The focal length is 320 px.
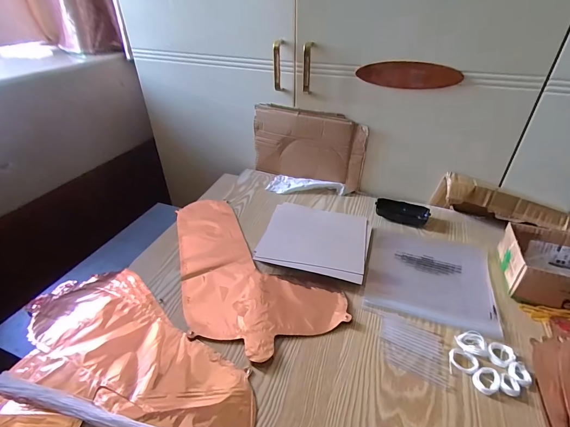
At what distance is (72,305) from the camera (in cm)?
52.5

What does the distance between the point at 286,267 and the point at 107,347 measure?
30.2 cm

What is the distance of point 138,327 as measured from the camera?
1.559 feet

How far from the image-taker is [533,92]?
22.82 inches

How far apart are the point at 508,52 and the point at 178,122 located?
93.8 cm

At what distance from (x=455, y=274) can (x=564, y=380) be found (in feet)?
0.646

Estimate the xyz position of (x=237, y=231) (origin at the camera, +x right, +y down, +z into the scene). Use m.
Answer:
(-0.100, 0.038, 0.669)

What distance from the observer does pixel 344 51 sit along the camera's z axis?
26.87 inches

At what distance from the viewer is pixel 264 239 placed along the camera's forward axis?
24.15 inches

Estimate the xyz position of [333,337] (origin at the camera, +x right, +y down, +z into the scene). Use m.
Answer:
(0.071, 0.182, 0.468)

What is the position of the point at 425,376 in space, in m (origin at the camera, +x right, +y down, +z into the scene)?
(0.185, 0.216, 0.420)

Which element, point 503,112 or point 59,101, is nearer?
point 503,112

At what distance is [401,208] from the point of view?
709 millimetres

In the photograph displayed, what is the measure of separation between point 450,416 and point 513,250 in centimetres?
29.5

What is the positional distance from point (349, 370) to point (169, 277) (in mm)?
336

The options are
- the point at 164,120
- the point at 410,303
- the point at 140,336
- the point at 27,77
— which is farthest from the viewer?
the point at 164,120

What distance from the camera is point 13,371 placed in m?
0.429

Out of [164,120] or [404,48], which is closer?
[404,48]

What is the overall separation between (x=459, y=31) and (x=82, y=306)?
879mm

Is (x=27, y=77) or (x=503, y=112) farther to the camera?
(x=27, y=77)

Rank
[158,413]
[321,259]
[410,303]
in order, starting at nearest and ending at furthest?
[158,413], [410,303], [321,259]

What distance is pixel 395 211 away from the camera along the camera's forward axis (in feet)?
2.315

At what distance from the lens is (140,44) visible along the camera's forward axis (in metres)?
0.959
